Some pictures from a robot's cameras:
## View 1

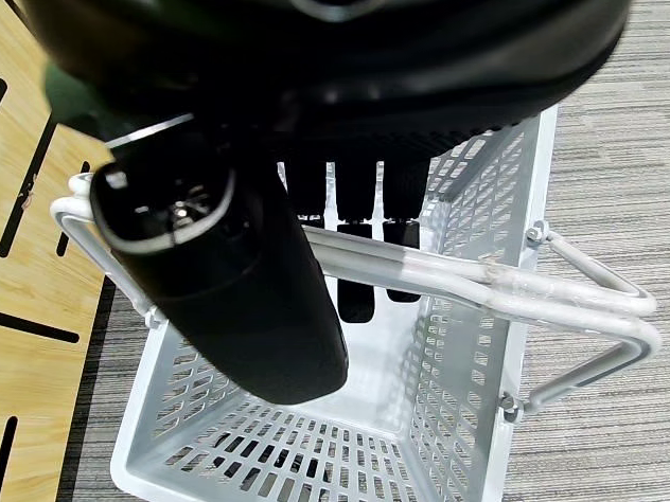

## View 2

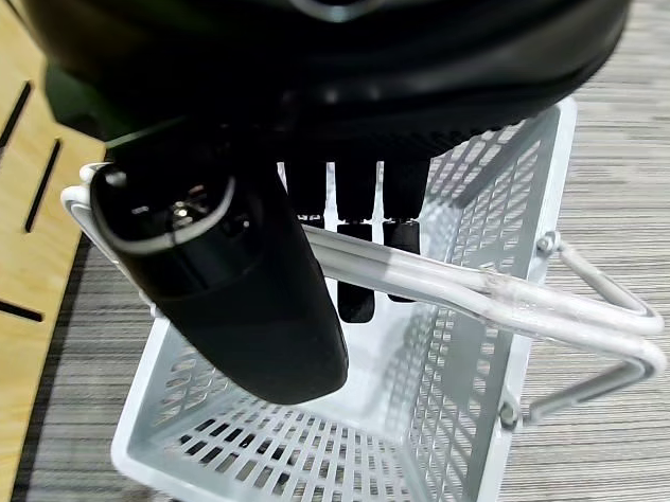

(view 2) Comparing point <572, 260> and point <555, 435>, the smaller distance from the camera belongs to point <572, 260>.
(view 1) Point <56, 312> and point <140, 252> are 630 millimeters apart.
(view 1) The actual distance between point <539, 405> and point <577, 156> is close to 791 millimeters.
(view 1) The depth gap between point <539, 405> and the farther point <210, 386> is 102 millimeters.
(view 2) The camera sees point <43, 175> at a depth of 563 millimeters.
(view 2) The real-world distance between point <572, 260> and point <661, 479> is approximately 655 millimeters.
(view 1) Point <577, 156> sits 771 millimeters from the camera.
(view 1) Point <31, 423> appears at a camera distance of 445 millimeters.
